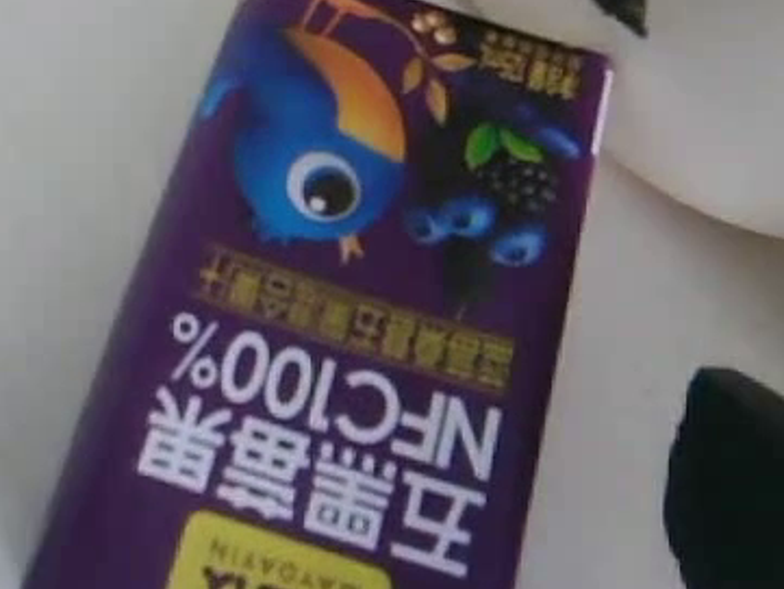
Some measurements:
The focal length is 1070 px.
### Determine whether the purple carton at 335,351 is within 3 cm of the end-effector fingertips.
yes

